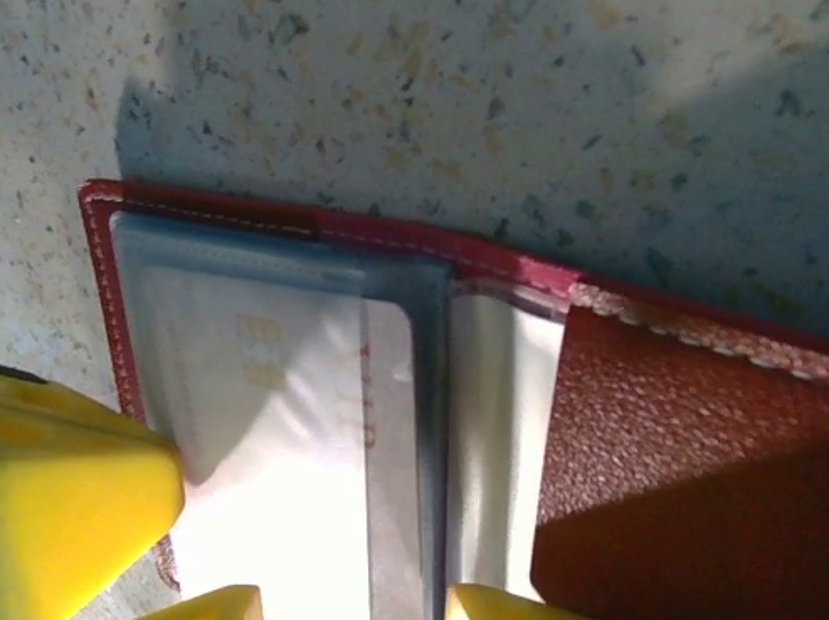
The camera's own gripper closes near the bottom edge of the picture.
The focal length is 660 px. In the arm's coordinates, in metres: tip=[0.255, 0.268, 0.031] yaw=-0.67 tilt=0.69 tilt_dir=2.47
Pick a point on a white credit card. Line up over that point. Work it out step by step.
White credit card: at (290, 516)
Spot straight below the gripper: (402, 571)
Error right in the image ≈ -0.022 m
Error up in the image ≈ 0.000 m
Image right, in the arm's axes = (cos(yaw), sin(yaw)) = (cos(-0.67), sin(-0.67)) = (0.784, -0.621)
Image up, in the arm's axes = (-sin(yaw), cos(yaw)) = (0.621, 0.784)
Move = error right · image right + error up · image up = -0.022 · (0.784, -0.621) + 0.000 · (0.621, 0.784) = (-0.017, 0.014) m
Goal = tip + move = (0.255, 0.268) + (-0.017, 0.014) = (0.238, 0.282) m
Distance to move = √((-0.017)² + 0.014²) = 0.022 m
Already lined up (within 0.02 m)? 0.022 ≥ 0.02, so no
